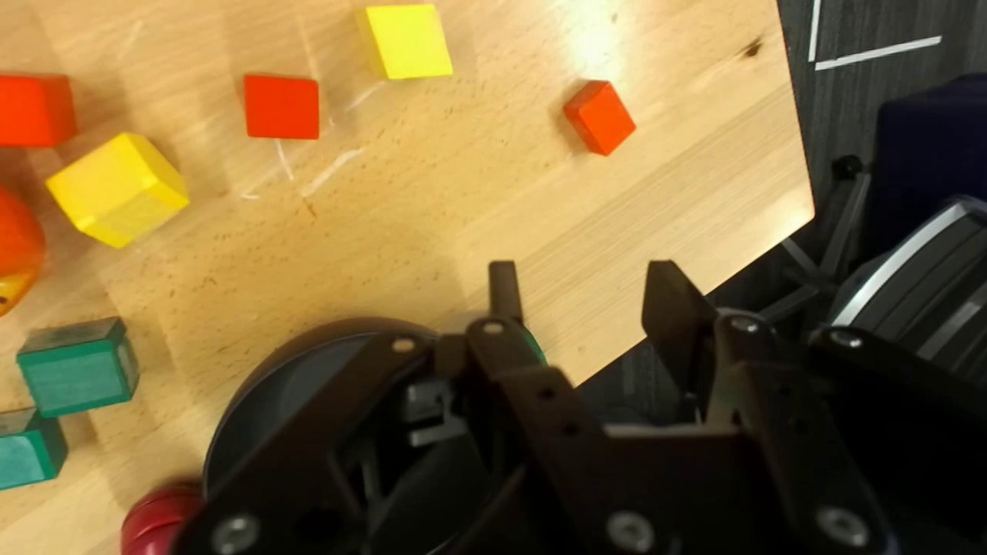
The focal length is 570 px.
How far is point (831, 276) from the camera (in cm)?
168.9
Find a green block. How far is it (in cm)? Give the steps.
Pixel: (77, 363)
Edge pixels: (69, 326), (86, 409)
Size in the image = √((86 - 69)² + (409 - 326)²) = 85 px
Real size ≈ 4.3 cm
Distance = focal length · real size / size in the image = 570 · 4.3 / 85 = 28.8 cm
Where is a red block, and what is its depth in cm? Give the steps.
Pixel: (282, 97)
Edge pixels: (280, 137), (283, 77)
Size in the image = √((283 - 280)² + (137 - 77)²) = 60 px
Real size ≈ 2.7 cm
Distance = focal length · real size / size in the image = 570 · 2.7 / 60 = 25.6 cm
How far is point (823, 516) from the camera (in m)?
0.070
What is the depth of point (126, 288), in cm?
30.1
